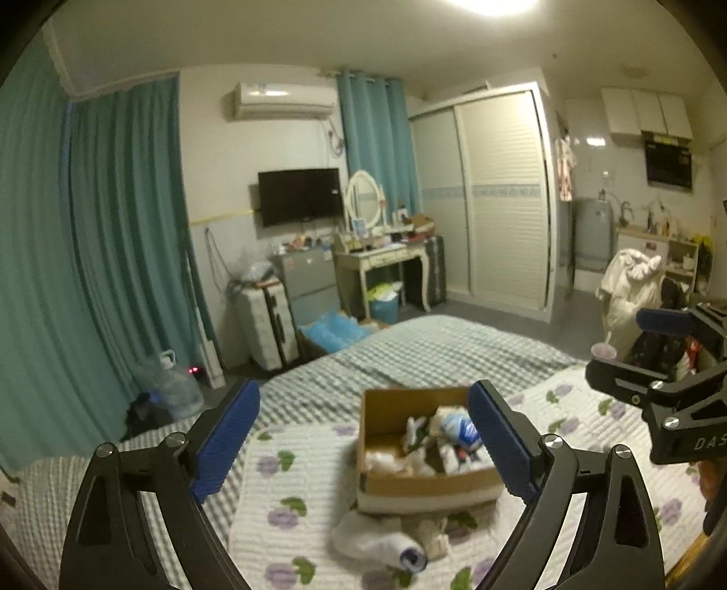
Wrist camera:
[request] At what distance from the camera does the point at column 386, row 249 appear (meters)? Use a full sentence.
[reply] The point at column 386, row 249 is at a depth of 2.24 m.
[request] Checking: how far is the point at column 355, row 145 from my camera right now (meters)? Use a full sentence.
[reply] The camera sees the point at column 355, row 145 at a depth of 2.31 m.
[request] Tell me if the point at column 258, row 274 is beyond 1 m from the camera. Answer yes or no.
[reply] yes
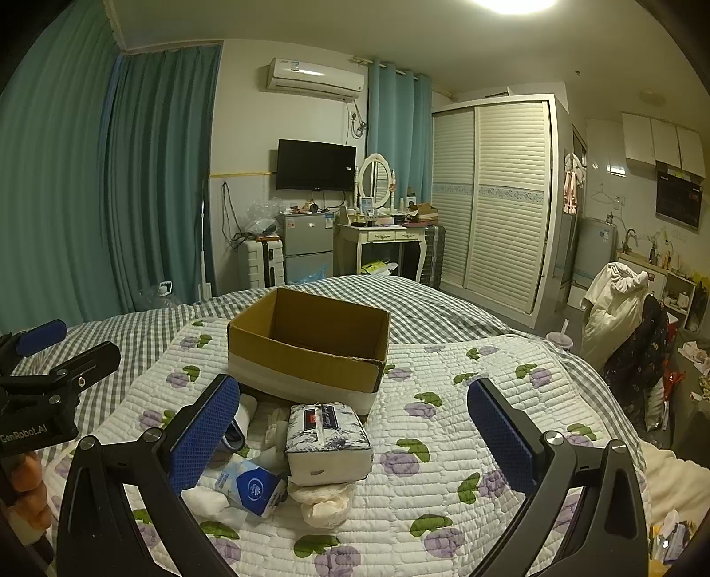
[request] At what distance from the camera does the point at column 290, row 521 appear (meters)? Use a full sentence.
[reply] The point at column 290, row 521 is at a depth of 0.21 m.
[request] Checking: how far is the point at column 196, row 339 from my camera right now (meters)? Use a full sentence.
[reply] The camera sees the point at column 196, row 339 at a depth of 0.49 m.
[request] Tell me if the point at column 360, row 255 is beyond 4 m from the camera. Answer yes or no.
[reply] no
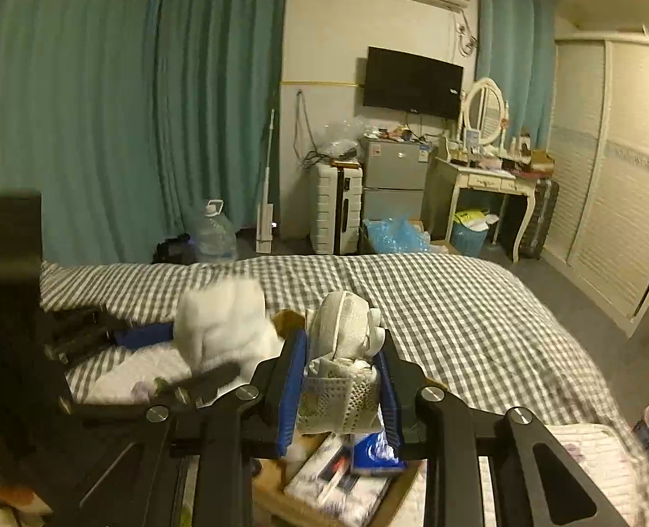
[request] At what distance from the camera does the point at column 328, row 195 appear (meters)? Use a full sentence.
[reply] The point at column 328, row 195 is at a depth of 1.70 m.
[request] Checking: how far is the point at column 204, row 363 from my camera right now (meters)? Use a full sentence.
[reply] The camera sees the point at column 204, row 363 at a depth of 0.16 m.
[request] Tell me if the point at column 107, row 210 is beyond 2 m from the camera. Answer yes or no.
[reply] no
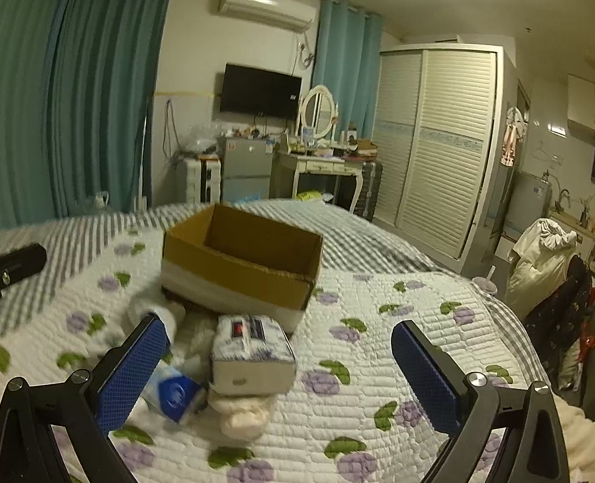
[request] At what distance from the camera does the point at column 187, row 33 appear (meters)? Use a full sentence.
[reply] The point at column 187, row 33 is at a depth of 1.56 m.
[request] Checking: how far is the point at column 179, row 252 from my camera right now (meters)? Use a full sentence.
[reply] The camera sees the point at column 179, row 252 at a depth of 0.33 m.
[request] Tell me if the point at column 157, row 271 is beyond 0.77 m from the camera. Answer yes or no.
[reply] no
